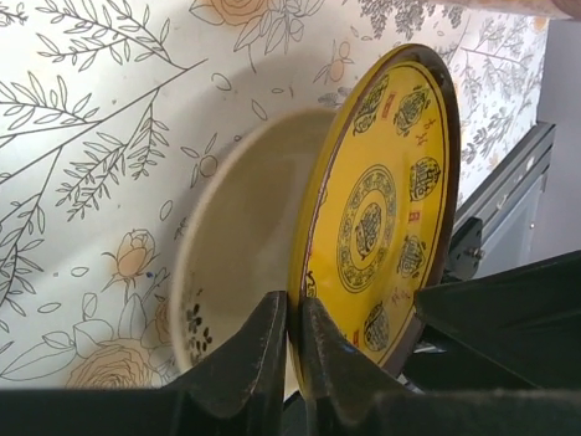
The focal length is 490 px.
### i need the depth for the spot at pixel x=123, y=80
16.5 cm

### How far does the spot at pixel x=540, y=365 lie from the point of view of this shot?
17.6 cm

### What's the camera's distance to the spot at pixel x=35, y=292?
16.1 cm

### Estimate the camera's range to the spot at pixel x=212, y=139.
20.0 cm

### Is the spot at pixel x=4, y=9 nearer to the point the photo was taken from than the spot at pixel x=31, y=360?
Yes

### Depth to the spot at pixel x=559, y=167, please.
58.7 cm

### Judging from the image, how far is the spot at pixel x=31, y=360 from the spot at pixel x=35, y=292?
2.6 cm

